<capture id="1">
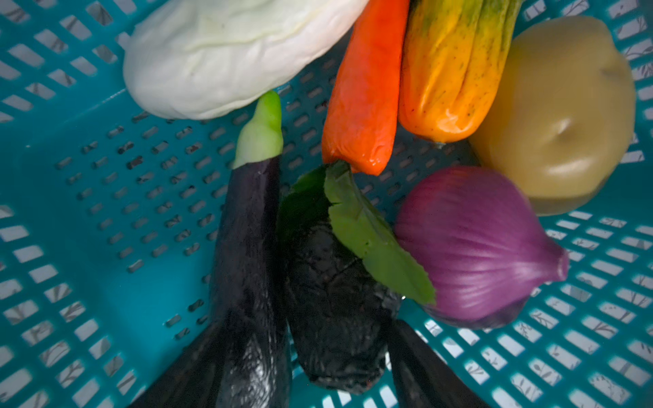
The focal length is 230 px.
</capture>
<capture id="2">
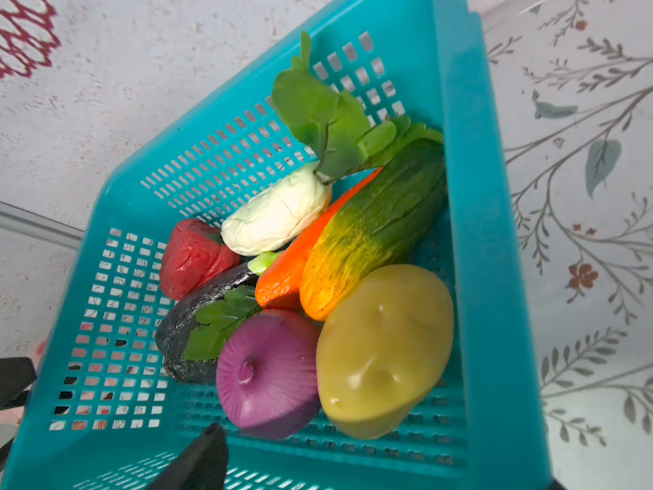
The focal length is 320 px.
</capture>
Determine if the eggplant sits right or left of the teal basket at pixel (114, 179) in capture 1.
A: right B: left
A: right

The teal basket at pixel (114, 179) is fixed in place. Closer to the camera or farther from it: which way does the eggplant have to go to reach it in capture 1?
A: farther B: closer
A: farther

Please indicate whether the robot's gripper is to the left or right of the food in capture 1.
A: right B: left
B: left

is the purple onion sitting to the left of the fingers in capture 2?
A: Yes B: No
A: Yes

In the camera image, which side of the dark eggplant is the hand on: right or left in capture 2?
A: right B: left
A: right

